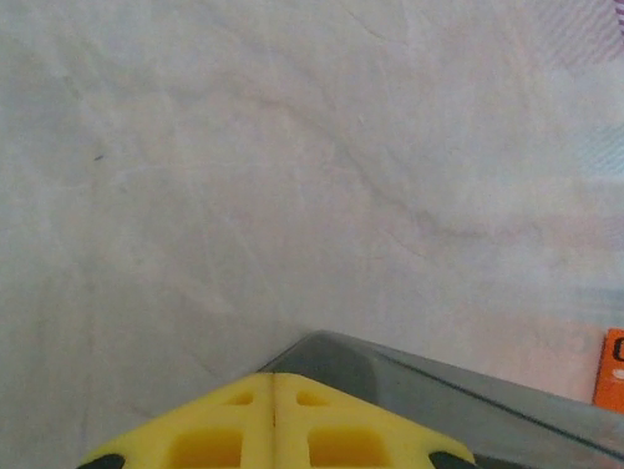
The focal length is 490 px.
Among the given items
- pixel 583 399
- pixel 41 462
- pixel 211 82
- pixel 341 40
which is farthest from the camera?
pixel 583 399

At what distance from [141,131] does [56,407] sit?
0.201 ft

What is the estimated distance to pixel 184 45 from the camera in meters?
0.116

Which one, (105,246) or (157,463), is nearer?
(157,463)

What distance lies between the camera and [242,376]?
0.134 metres

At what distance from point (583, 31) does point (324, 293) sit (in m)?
0.337

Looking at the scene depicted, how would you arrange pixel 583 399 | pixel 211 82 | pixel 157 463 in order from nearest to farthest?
pixel 157 463 < pixel 211 82 < pixel 583 399

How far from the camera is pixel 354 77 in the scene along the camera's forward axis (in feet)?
0.549

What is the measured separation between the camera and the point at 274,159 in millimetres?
140

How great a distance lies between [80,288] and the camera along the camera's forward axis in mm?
99

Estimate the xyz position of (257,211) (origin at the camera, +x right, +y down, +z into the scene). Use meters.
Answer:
(-0.015, -0.006, 0.136)

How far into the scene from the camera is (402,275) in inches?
7.62

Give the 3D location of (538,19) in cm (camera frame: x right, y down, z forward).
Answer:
(13.7, -13.1, 30.2)

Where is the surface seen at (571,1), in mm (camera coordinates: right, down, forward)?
(180, -162, 348)

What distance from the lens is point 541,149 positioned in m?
0.308

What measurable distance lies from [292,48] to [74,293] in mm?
93

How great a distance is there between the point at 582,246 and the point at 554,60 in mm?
140

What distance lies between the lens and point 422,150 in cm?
20.3

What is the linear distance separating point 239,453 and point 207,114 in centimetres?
8.2

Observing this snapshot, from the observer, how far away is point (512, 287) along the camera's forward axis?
27.8 cm

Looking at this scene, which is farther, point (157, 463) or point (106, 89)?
point (106, 89)

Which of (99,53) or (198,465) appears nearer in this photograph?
(198,465)
